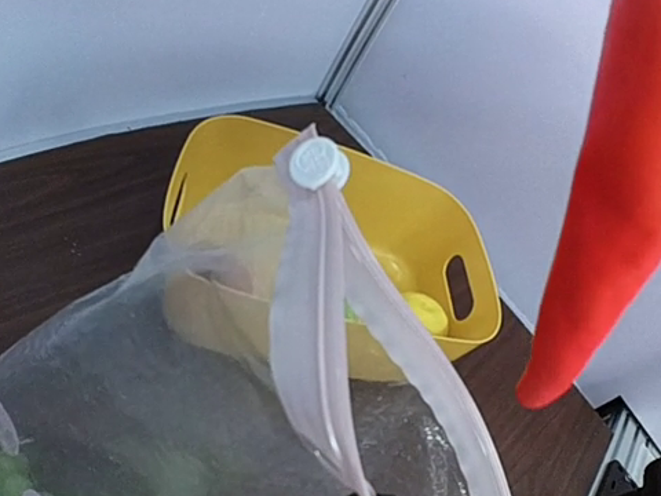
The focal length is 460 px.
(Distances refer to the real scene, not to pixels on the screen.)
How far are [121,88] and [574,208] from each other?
54.3 cm

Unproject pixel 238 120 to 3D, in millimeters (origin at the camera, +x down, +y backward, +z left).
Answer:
(-123, -432, 89)

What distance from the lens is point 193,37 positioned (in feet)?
1.72

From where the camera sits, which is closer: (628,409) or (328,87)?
(628,409)

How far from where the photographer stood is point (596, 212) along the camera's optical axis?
3.94 inches

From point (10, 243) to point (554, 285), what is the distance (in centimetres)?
44.5

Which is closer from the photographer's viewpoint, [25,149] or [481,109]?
[25,149]

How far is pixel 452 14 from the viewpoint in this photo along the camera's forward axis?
606mm

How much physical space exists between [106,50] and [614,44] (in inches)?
20.42

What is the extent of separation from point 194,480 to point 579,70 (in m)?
0.61

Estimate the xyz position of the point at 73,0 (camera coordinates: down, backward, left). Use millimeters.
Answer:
(-251, -378, 263)

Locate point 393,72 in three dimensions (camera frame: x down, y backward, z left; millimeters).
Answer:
(-281, -698, -96)

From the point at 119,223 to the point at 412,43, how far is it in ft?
1.63

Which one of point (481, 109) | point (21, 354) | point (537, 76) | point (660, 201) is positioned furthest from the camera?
point (481, 109)

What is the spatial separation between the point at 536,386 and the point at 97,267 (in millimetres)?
388

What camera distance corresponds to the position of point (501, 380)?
52.6cm

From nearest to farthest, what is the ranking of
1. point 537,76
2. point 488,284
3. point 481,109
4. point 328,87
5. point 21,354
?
point 21,354 < point 488,284 < point 537,76 < point 481,109 < point 328,87

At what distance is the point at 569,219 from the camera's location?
0.11 m

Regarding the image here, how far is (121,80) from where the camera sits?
497 millimetres

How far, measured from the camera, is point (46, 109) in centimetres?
44.9

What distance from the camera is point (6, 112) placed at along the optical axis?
41.1cm

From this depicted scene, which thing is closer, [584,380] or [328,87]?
[584,380]

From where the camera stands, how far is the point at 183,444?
0.26 m
